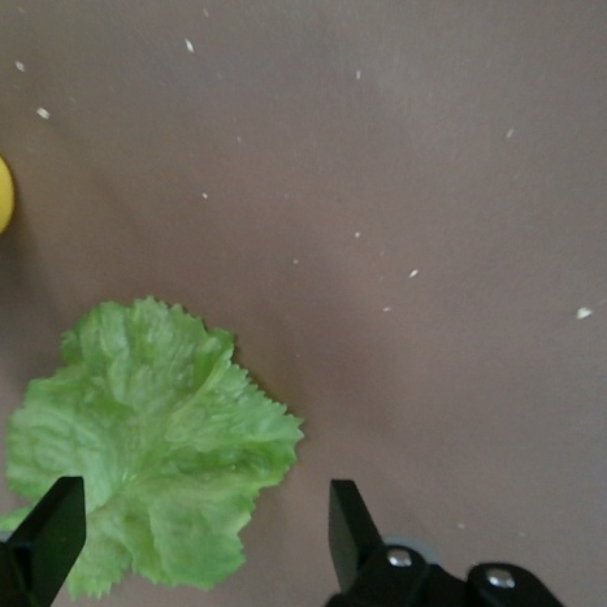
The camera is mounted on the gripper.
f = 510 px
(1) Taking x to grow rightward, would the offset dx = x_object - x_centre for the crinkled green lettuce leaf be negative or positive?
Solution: negative
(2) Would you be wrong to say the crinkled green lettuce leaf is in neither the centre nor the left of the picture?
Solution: yes
